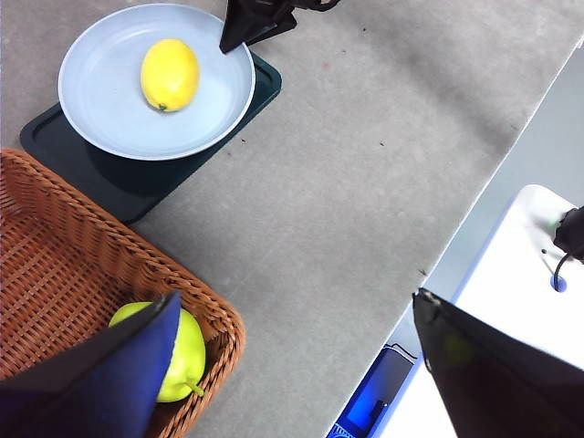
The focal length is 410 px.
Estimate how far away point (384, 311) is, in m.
0.41
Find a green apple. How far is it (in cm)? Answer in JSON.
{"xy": [192, 350], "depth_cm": 30.8}
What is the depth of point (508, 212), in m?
0.48
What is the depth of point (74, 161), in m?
0.43
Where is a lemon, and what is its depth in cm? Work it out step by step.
Location: (171, 74)
Endpoints: (170, 38), (170, 111)
Apparent size = 111 - 38 = 73 px
Real size ~ 8.0 cm
Depth = focal length * real size / apparent size = 410 * 8.0 / 73 = 44.9 cm
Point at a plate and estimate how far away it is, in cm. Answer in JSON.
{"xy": [110, 128], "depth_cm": 44.6}
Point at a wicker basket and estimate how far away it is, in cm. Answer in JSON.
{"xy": [55, 265], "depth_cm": 38.4}
